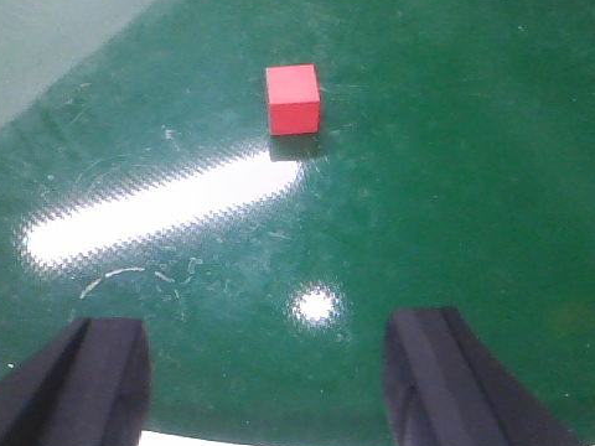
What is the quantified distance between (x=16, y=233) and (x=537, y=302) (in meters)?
0.33

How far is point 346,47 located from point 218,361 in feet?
0.90

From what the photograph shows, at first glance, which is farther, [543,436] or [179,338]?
[179,338]

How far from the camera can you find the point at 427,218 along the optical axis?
16.16 inches

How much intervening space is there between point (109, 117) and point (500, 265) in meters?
0.29

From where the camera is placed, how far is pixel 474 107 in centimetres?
46.2

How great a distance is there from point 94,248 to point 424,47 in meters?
0.30

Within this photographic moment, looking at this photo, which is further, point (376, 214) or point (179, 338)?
point (376, 214)

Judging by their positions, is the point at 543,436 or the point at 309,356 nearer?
the point at 543,436

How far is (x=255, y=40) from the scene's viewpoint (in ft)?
1.62

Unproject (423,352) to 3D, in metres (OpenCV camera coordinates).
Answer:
(0.020, 0.021, 0.102)

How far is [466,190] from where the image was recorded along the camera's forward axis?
423mm

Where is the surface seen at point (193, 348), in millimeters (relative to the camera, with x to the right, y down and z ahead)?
(-60, 73, 359)

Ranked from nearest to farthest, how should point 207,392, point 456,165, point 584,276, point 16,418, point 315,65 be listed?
point 16,418, point 207,392, point 584,276, point 456,165, point 315,65

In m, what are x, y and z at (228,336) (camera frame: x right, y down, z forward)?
(-0.041, 0.067, 0.363)

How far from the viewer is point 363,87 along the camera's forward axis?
47.0cm

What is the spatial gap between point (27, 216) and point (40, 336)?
87 millimetres

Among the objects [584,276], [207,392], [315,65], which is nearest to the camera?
[207,392]

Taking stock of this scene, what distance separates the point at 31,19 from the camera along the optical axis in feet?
1.64

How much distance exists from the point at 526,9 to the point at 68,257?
41.6 centimetres

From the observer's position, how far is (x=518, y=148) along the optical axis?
1.454 ft

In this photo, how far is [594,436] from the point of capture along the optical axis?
0.34 m

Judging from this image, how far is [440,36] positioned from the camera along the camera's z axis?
0.50 metres
